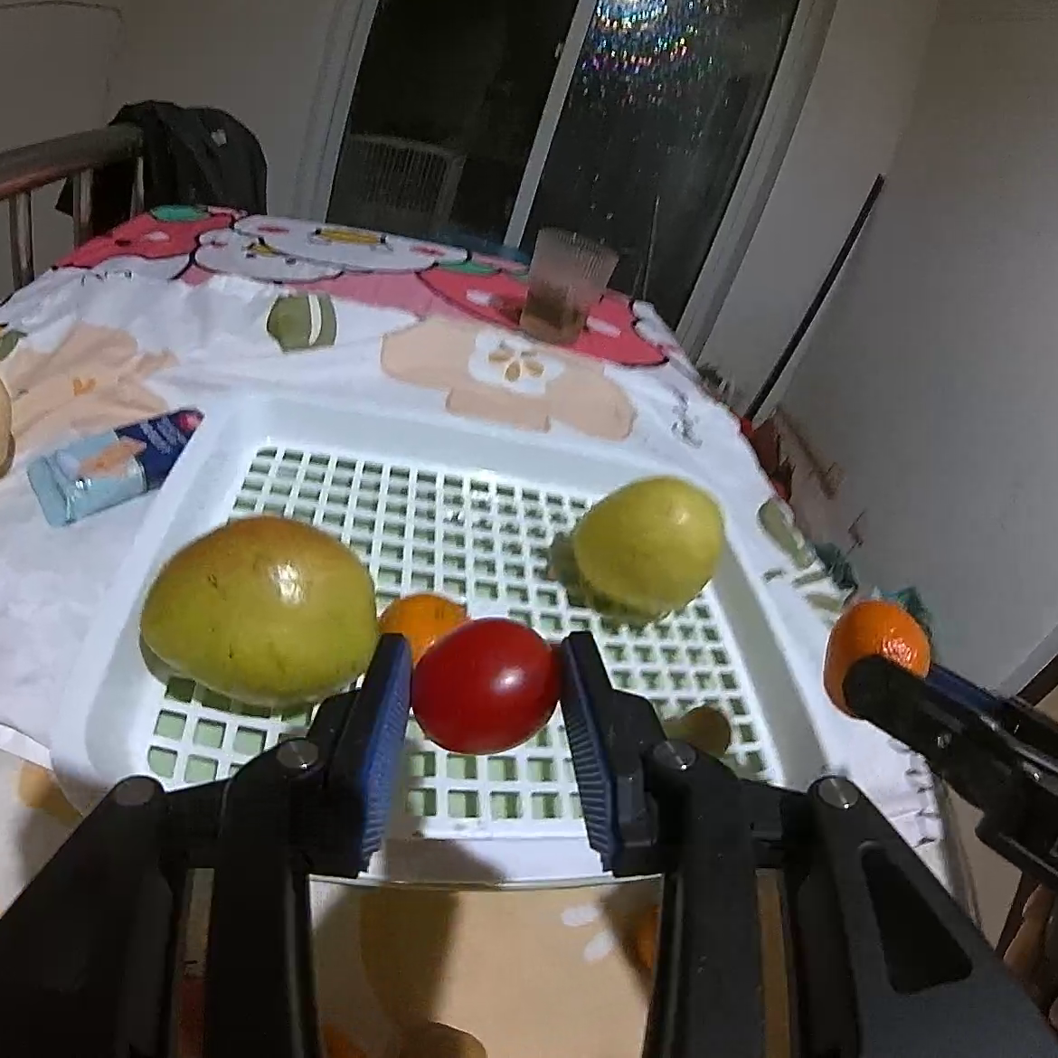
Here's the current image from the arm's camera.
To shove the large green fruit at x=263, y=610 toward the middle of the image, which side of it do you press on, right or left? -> Left.
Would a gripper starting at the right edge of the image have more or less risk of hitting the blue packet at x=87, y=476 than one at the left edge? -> Less.
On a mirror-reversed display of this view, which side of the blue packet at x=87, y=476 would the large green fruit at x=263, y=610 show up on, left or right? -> Left.
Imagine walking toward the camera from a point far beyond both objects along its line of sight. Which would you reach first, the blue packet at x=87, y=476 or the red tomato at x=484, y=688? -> The blue packet.
